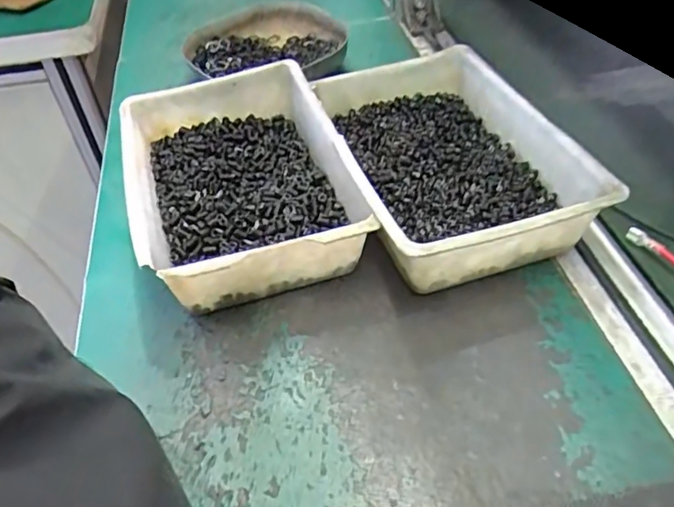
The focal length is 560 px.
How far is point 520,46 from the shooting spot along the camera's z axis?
1.834 ft

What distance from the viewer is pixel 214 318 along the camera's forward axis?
338 millimetres

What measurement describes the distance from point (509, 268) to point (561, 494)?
0.130 metres

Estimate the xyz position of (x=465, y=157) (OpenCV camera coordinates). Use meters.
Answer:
(0.091, -0.068, 0.394)

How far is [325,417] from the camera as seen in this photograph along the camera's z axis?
0.291 meters

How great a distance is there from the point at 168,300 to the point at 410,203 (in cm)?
16.4

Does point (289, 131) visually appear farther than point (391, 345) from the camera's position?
Yes

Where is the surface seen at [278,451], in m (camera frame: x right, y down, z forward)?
(-0.029, 0.099, 0.281)

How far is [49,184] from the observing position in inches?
30.82

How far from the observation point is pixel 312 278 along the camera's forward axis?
1.126 feet

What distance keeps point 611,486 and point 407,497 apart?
9.4cm

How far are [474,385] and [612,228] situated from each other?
14.8 centimetres

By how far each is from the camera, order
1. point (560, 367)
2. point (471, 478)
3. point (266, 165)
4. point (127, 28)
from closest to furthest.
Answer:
point (471, 478), point (560, 367), point (266, 165), point (127, 28)

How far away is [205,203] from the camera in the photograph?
14.48 inches

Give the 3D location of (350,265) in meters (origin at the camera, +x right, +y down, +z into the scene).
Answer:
(0.009, 0.008, 0.345)

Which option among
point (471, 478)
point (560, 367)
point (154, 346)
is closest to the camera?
point (471, 478)

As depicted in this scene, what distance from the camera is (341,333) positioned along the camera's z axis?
0.325 meters

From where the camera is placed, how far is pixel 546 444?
0.271 metres

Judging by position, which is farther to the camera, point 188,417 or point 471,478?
point 188,417

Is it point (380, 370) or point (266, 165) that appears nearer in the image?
point (380, 370)

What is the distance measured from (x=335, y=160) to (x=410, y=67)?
0.362 feet

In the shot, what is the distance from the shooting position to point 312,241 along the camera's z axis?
0.312m

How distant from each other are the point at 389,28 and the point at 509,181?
0.255 metres
